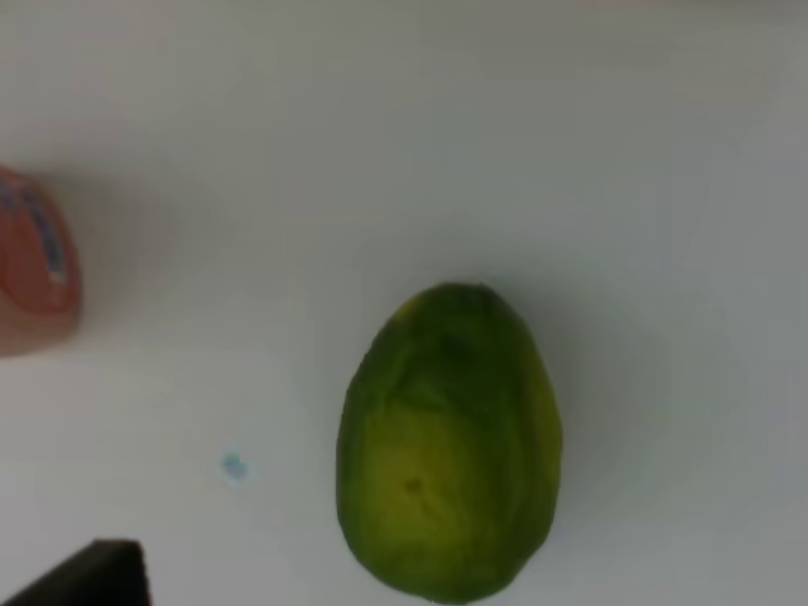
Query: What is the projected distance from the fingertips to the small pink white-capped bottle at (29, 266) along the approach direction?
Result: 142 millimeters.
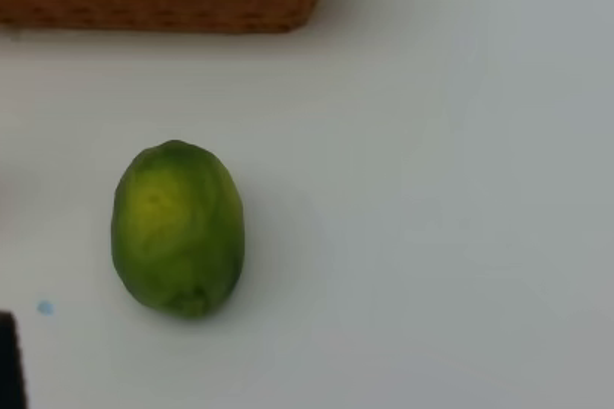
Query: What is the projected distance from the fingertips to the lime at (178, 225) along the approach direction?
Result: 239 millimeters.
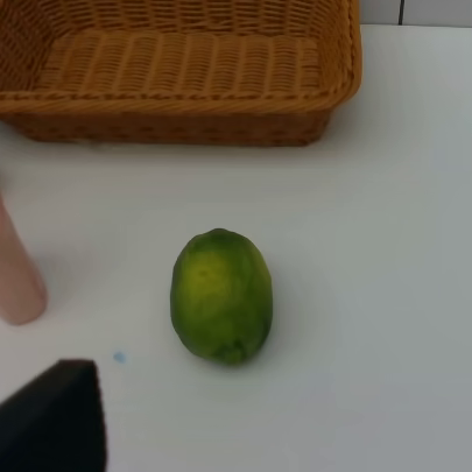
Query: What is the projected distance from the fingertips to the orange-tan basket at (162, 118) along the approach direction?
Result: 403 millimeters.
